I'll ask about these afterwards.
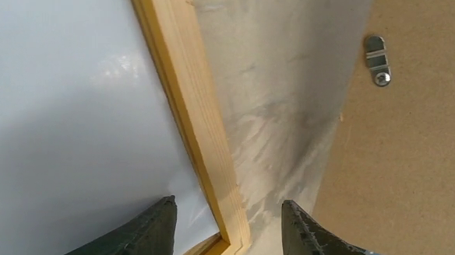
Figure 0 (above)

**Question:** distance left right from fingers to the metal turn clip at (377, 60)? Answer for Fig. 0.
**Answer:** 10.0 cm right

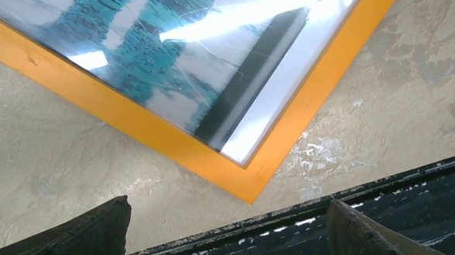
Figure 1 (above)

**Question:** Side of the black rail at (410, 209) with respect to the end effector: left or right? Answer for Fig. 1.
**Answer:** Right

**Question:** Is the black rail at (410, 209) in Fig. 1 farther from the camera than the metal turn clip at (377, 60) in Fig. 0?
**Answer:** Yes

